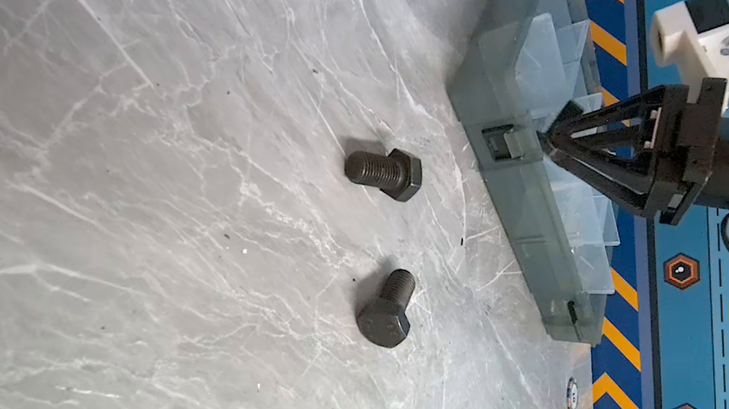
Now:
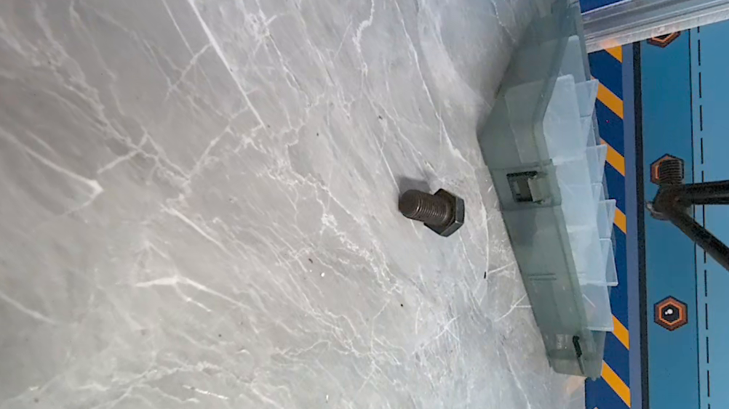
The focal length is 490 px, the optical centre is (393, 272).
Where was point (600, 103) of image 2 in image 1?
[598, 48]
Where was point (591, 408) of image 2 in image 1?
[599, 374]
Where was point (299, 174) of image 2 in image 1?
[205, 139]
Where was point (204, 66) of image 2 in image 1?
[58, 15]
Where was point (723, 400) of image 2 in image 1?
out of view
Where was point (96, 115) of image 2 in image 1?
out of view
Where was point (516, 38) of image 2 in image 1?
out of view
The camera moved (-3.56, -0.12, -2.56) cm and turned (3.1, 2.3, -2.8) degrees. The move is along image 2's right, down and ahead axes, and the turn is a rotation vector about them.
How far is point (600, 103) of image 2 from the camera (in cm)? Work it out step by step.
Match in image 1: (598, 48)
Lens distortion: small, but non-square pixels can throw off triangulation
Depth ≈ 77.0 cm
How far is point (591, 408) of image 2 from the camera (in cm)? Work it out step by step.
Match in image 1: (599, 374)
Lens distortion: small, but non-square pixels can throw off triangulation
Depth ≈ 76.7 cm
